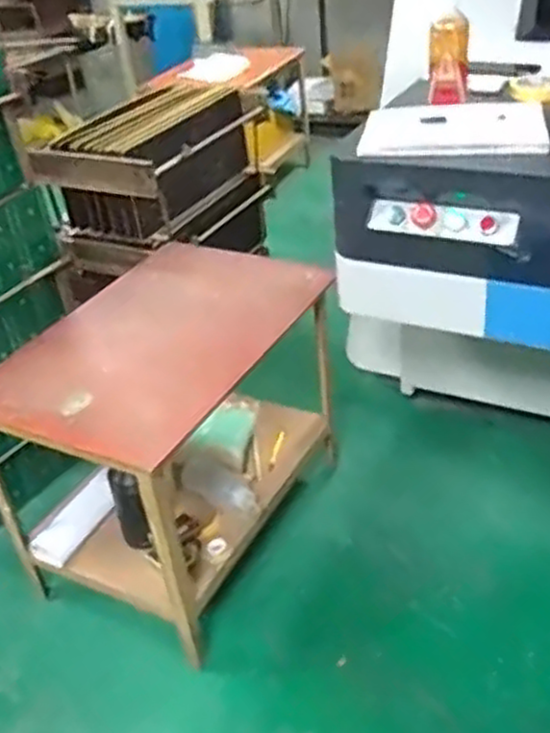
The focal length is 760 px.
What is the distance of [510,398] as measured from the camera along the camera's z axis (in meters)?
1.810

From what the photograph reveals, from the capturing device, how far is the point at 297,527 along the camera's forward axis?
1.624m

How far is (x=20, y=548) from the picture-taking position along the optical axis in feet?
4.900

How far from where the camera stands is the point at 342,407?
2.011 m

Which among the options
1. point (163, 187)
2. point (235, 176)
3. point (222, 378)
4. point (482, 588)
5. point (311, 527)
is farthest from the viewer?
point (235, 176)

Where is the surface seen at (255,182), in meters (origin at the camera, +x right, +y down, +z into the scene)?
(-0.056, -0.526, 2.162)

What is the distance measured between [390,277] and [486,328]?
180 mm

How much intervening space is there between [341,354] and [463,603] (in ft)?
2.485

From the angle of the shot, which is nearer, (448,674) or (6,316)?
(448,674)

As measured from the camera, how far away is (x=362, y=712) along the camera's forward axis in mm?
1295

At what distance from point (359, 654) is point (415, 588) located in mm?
172

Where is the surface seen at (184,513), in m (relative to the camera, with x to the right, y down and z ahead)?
(-0.180, 0.292, 1.497)

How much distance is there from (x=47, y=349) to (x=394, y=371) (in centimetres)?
87.7

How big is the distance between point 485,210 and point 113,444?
68.8 cm

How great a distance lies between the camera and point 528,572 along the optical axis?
1444 mm

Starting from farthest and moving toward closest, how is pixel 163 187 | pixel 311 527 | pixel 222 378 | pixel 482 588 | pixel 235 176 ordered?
pixel 235 176 > pixel 163 187 > pixel 311 527 > pixel 482 588 > pixel 222 378

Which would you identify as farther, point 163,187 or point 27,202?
point 163,187

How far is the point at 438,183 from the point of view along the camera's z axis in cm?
119.8

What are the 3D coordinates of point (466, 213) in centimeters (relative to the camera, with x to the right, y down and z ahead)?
(29.6, -23.6, 117.0)

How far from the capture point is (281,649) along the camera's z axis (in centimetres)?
140.0

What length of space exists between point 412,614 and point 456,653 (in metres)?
0.105

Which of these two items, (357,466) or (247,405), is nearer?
(247,405)

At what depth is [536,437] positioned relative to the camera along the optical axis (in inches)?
69.93
